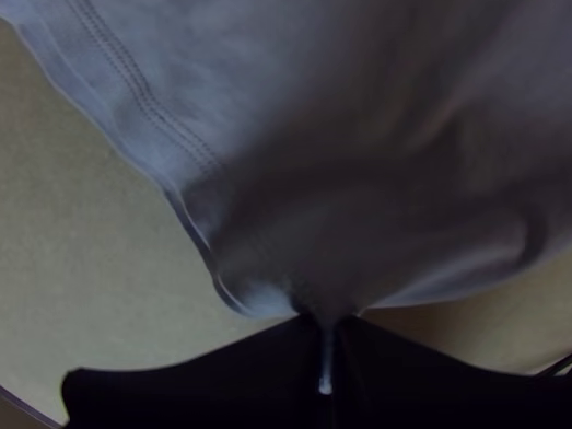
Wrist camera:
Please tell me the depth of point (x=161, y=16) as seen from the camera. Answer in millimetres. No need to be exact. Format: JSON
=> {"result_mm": 95}
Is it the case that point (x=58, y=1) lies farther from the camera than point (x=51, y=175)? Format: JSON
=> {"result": false}
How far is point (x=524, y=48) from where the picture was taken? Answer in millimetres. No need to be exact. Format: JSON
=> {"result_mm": 94}
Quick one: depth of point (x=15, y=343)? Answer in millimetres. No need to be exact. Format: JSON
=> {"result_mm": 200}
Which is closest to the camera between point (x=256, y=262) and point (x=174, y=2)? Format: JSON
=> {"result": "point (x=174, y=2)"}
